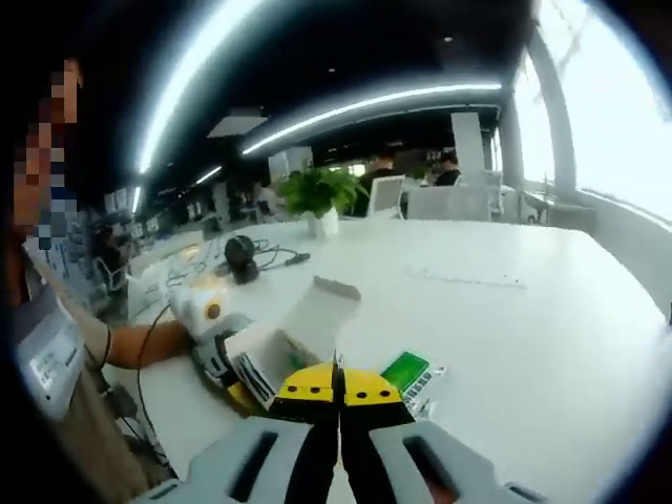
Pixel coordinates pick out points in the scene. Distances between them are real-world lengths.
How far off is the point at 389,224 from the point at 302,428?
3.405ft

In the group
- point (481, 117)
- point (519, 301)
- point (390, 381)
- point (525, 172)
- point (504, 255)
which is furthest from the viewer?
point (481, 117)

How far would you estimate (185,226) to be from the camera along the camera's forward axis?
154.56 inches

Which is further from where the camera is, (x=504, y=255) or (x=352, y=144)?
(x=352, y=144)

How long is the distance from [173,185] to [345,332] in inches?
222.56

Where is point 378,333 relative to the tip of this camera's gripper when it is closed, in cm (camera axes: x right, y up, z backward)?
(3.8, -6.2, -20.7)

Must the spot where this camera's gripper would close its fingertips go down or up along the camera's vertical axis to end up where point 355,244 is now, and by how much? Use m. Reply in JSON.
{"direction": "up", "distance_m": 0.112}

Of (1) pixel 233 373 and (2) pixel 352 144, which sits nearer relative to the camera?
(1) pixel 233 373

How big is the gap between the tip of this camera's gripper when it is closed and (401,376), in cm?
13.0

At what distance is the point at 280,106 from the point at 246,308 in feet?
12.378

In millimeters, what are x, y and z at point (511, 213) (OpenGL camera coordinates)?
(2044, 568, -2161)

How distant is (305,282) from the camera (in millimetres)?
555

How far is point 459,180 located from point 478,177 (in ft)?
0.842

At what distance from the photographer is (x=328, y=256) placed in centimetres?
72.2

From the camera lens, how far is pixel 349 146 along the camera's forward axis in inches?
174.55

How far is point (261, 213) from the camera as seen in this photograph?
345.9cm

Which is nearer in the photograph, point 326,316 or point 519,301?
point 326,316

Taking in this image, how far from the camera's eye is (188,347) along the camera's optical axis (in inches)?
12.74

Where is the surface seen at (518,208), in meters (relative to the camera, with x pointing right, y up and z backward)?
(2.071, 0.618, -2.053)

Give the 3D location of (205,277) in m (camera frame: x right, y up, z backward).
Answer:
(-0.414, -0.054, -0.550)

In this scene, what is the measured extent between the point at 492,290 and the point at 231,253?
0.665 m

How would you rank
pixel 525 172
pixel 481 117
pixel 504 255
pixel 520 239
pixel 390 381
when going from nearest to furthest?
1. pixel 390 381
2. pixel 504 255
3. pixel 520 239
4. pixel 525 172
5. pixel 481 117

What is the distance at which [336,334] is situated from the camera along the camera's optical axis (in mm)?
214

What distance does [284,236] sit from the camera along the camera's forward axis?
1.126m

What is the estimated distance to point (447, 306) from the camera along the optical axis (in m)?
0.368

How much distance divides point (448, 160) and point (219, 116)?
3491 mm

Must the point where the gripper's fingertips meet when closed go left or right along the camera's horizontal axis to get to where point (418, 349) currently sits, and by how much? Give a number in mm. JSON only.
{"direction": "right", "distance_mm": 90}
